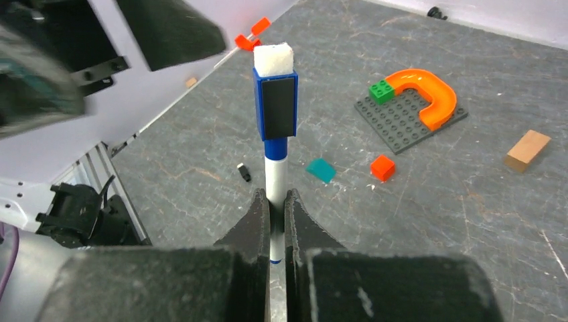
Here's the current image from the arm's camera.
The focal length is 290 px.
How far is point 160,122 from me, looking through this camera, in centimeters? 70.2
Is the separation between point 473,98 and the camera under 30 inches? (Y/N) Y.
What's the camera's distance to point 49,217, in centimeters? 41.4
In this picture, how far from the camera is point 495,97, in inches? 17.6
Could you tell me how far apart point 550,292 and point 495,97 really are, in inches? 11.1
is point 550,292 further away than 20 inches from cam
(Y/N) N.
